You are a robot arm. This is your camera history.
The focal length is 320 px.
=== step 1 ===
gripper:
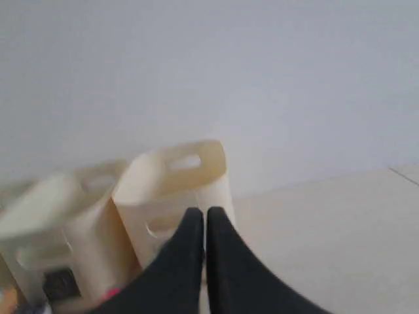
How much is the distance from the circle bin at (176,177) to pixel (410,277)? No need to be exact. about 0.43 metres
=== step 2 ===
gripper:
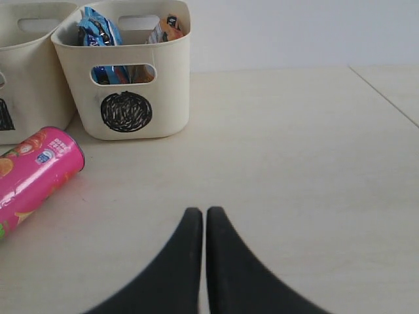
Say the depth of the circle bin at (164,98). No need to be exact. about 0.43 metres
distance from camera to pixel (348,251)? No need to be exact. about 0.31 metres
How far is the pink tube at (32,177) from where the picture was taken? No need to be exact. about 0.33 metres
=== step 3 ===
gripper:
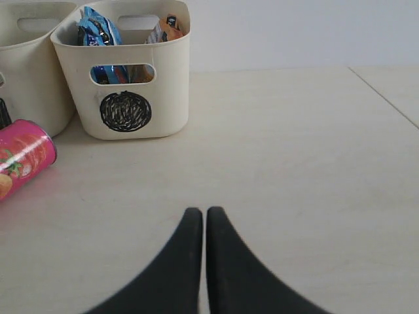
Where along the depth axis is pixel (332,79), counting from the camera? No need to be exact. about 0.64 metres
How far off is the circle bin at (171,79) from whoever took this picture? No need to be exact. about 0.42 metres
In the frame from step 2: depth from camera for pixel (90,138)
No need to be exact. about 0.48 metres
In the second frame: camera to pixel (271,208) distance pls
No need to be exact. about 0.36 metres
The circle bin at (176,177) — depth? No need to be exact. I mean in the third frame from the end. about 0.67 metres
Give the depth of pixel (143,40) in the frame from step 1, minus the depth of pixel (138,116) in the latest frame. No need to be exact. 0.16 metres
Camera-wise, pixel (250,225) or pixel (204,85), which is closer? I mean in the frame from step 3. pixel (250,225)
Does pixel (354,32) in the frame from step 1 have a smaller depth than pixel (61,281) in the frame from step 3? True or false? false
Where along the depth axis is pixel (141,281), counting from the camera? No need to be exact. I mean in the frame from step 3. about 0.07 metres
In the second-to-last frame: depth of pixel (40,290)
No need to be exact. about 0.29 metres
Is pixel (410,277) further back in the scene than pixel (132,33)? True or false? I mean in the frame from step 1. false
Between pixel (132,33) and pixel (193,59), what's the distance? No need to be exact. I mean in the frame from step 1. about 0.12 metres
